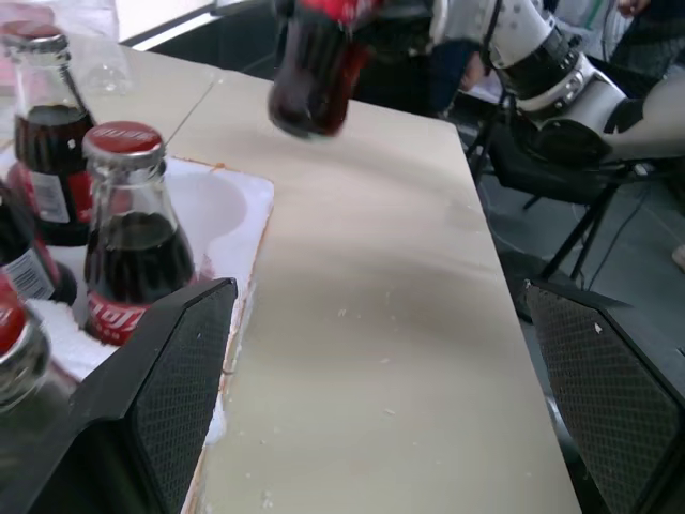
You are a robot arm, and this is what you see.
[INFO] which nearer the surface at (21, 286) vs the surface at (604, 341): the surface at (604, 341)
[INFO] camera proximity the surface at (217, 248) vs the surface at (43, 251): the surface at (43, 251)
[INFO] depth at the surface at (294, 426): 28.1 centimetres
[INFO] the surface at (150, 492) depth estimate: 6.2 centimetres
[INFO] viewer distance to the surface at (24, 311): 10.4 centimetres
[INFO] distance from the surface at (43, 251) to the surface at (294, 426): 18.0 centimetres
